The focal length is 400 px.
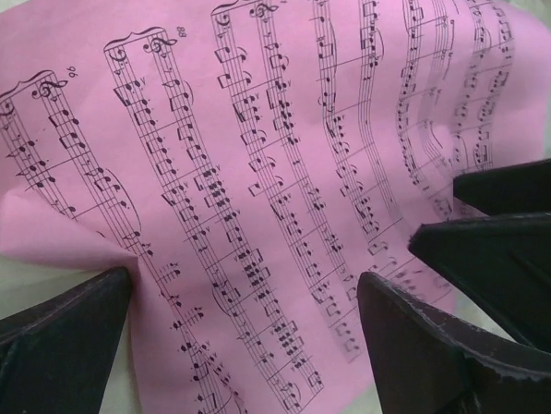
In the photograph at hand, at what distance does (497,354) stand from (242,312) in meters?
0.115

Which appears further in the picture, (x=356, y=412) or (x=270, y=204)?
(x=356, y=412)

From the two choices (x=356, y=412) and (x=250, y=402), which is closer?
(x=250, y=402)

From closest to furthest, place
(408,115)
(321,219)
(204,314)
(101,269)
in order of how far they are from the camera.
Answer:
1. (101,269)
2. (204,314)
3. (321,219)
4. (408,115)

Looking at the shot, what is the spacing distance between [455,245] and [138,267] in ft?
0.401

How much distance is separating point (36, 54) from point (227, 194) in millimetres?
83

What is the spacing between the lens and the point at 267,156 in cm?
17.4

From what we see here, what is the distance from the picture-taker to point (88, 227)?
0.141 metres

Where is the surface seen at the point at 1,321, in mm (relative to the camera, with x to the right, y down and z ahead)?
(-65, 27, 90)

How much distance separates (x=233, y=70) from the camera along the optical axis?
0.160m

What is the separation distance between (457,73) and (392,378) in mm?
168

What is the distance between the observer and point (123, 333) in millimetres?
152

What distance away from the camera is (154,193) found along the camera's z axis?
0.151m

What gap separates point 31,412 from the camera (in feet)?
0.269

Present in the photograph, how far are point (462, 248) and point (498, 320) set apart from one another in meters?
0.029

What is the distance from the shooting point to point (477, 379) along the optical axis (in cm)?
6.8

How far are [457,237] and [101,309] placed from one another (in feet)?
0.425

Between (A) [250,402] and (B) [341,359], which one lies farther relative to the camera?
(B) [341,359]

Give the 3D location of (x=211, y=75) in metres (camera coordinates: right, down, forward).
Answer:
(-0.025, -0.052, 0.157)

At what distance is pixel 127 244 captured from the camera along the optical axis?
14.7 cm

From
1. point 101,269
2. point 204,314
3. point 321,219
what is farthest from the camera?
point 321,219

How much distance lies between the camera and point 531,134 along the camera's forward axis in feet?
0.831

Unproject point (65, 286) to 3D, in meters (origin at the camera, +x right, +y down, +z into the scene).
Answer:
(-0.076, 0.029, 0.140)
